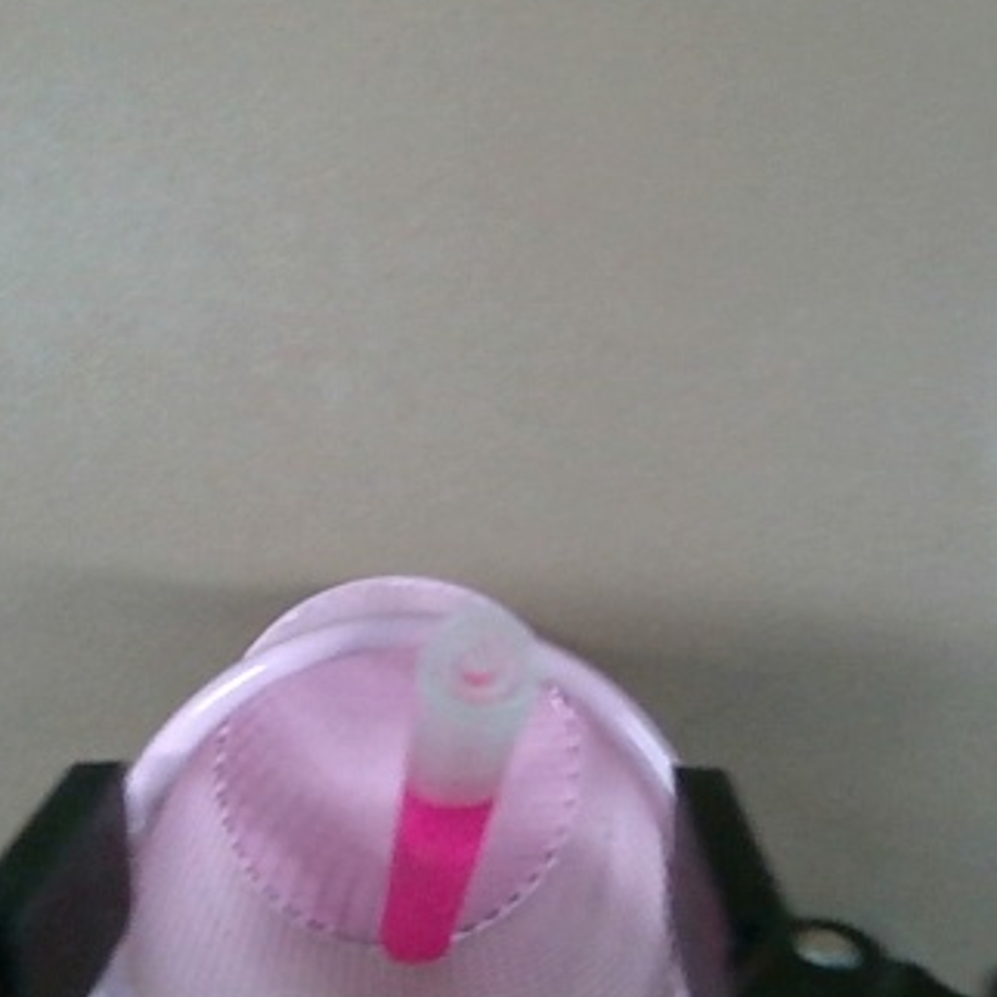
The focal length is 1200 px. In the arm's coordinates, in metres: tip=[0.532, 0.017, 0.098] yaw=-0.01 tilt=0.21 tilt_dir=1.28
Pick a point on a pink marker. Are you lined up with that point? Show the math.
Pink marker: pixel (475, 664)
Where the gripper would land: (399, 825)
Offset right in the picture ≈ 0.011 m
Offset up in the picture ≈ 0.028 m
Picture right, in the arm's axes = (cos(yaw), sin(yaw)) = (cos(-0.01), sin(-0.01)) = (1.000, -0.010)
Picture up, in the arm's axes = (-sin(yaw), cos(yaw)) = (0.010, 1.000)
Move = offset right × picture right + offset up × picture up = 0.011 × (1.000, -0.010) + 0.028 × (0.010, 1.000) = (0.011, 0.028) m
Goal = tip + move = (0.532, 0.017) + (0.011, 0.028) = (0.543, 0.045) m
Distance to move = √(0.011² + 0.028²) = 0.030 m
Lined up (within 0.02 m)? 0.030 ≥ 0.02, so no
